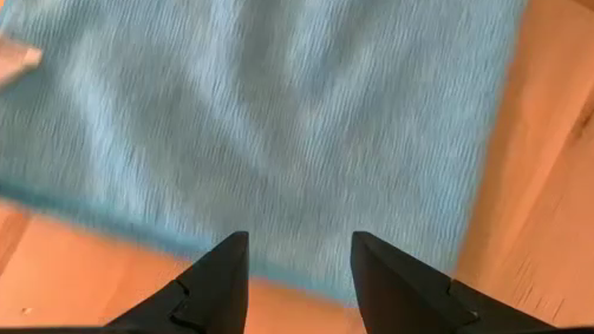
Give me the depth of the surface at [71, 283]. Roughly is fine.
about 14 cm
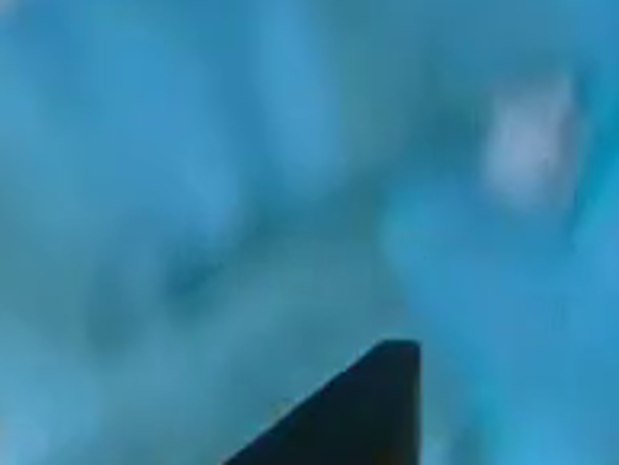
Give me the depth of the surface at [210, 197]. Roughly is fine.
about 30 cm
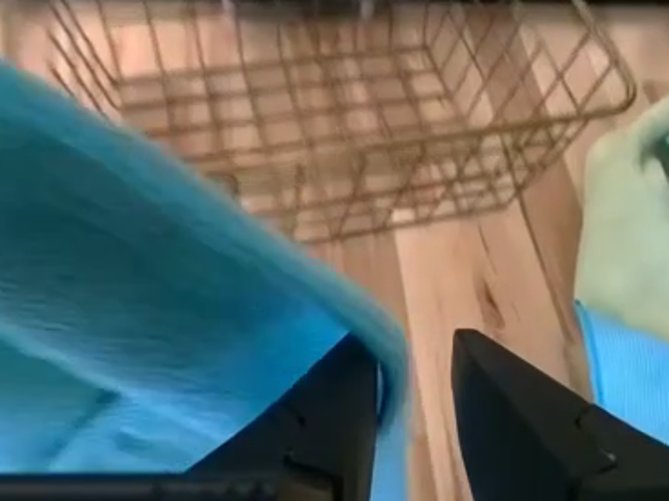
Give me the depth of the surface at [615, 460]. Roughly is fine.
about 6 cm
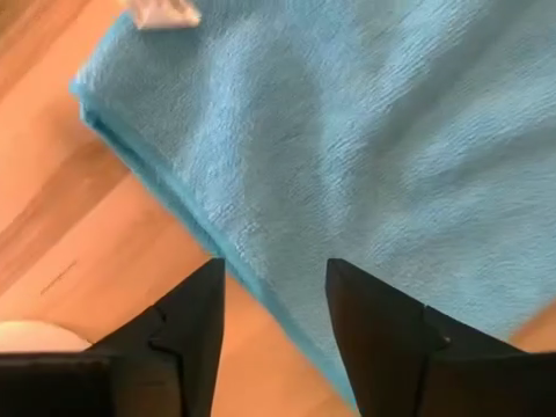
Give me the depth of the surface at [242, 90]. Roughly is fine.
about 14 cm
